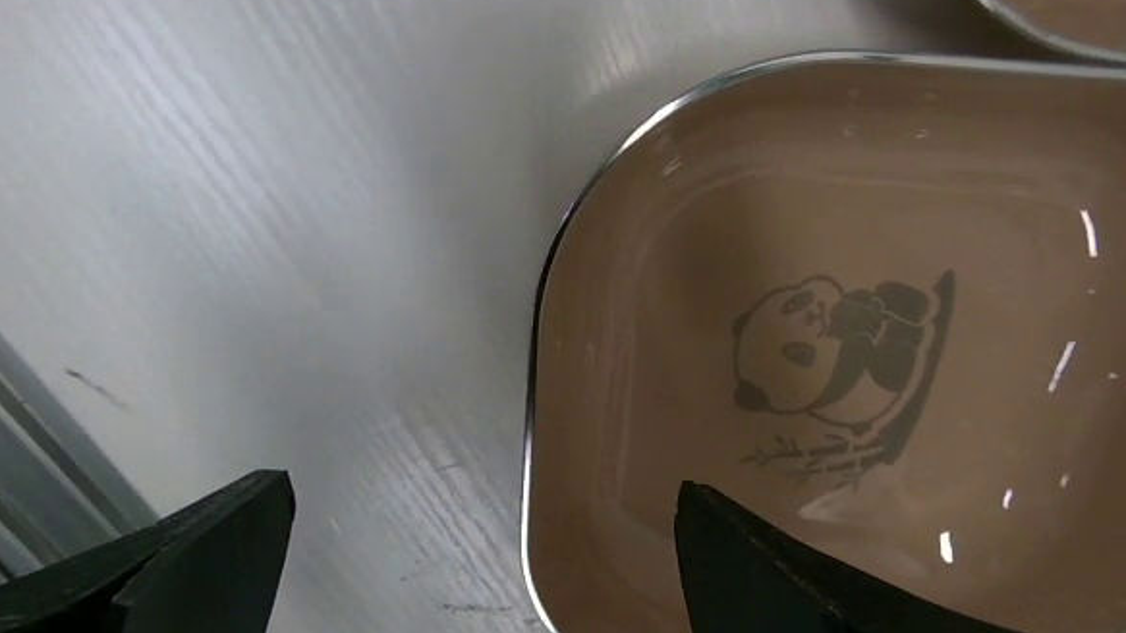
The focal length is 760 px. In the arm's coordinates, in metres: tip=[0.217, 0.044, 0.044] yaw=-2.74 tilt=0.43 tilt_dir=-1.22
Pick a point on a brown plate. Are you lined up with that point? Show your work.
Brown plate: pixel (817, 365)
Where the gripper would land: (481, 397)
Offset right in the picture ~ 0.083 m
Offset up in the picture ~ 0.011 m
Picture right, in the arm's axes = (cos(yaw), sin(yaw)) = (cos(-2.74), sin(-2.74)) = (-0.920, -0.391)
Picture up, in the arm's axes = (-sin(yaw), cos(yaw)) = (0.391, -0.920)
Move = offset right * picture right + offset up * picture up = 0.083 * (-0.920, -0.391) + 0.011 * (0.391, -0.920) = (-0.072, -0.043) m
Goal = tip + move = (0.217, 0.044) + (-0.072, -0.043) = (0.145, 0.001) m
Distance to move = sqrt((-0.072)**2 + (-0.043)**2) = 0.084 m
Lined up (within 0.02 m)? 0.084 >= 0.02, so no
